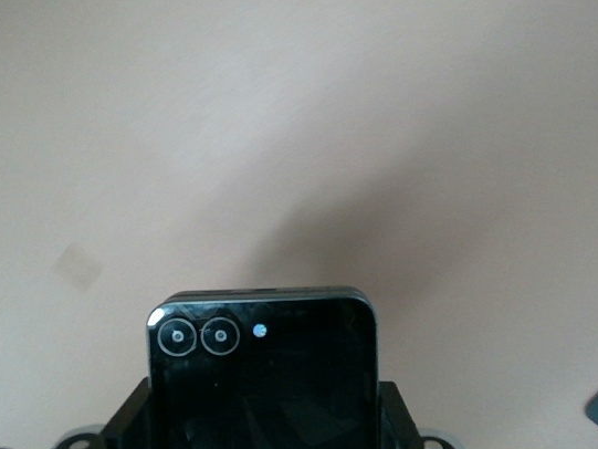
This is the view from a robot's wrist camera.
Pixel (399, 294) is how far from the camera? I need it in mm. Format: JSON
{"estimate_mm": 318}
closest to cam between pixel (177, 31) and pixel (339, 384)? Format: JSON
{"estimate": "pixel (339, 384)"}
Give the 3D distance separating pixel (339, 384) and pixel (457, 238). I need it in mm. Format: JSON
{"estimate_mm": 211}
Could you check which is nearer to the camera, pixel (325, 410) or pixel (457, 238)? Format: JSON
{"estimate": "pixel (325, 410)"}
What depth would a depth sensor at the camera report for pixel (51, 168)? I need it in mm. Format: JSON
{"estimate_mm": 295}
